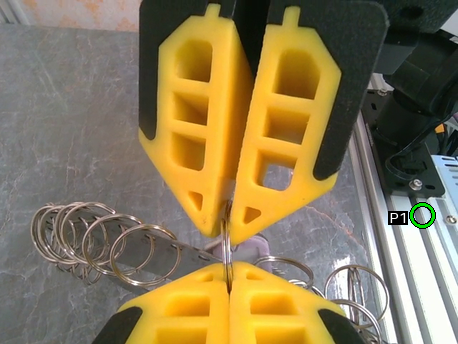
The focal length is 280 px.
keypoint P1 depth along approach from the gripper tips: 203 mm
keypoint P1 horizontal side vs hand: right
